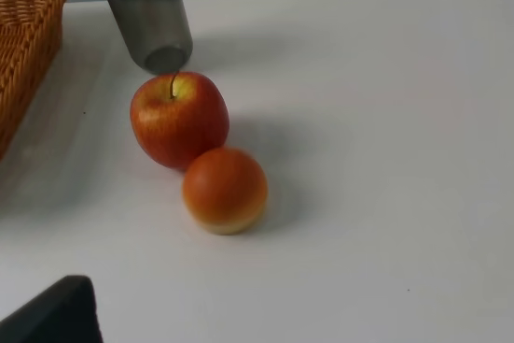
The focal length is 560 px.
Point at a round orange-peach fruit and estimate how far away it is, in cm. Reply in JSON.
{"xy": [225, 191], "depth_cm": 40.9}
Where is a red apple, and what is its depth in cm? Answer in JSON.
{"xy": [179, 118], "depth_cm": 43.4}
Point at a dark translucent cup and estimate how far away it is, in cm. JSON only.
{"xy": [147, 13], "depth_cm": 51.9}
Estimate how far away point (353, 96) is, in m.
0.528
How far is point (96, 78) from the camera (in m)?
0.576
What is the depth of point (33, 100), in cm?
56.0
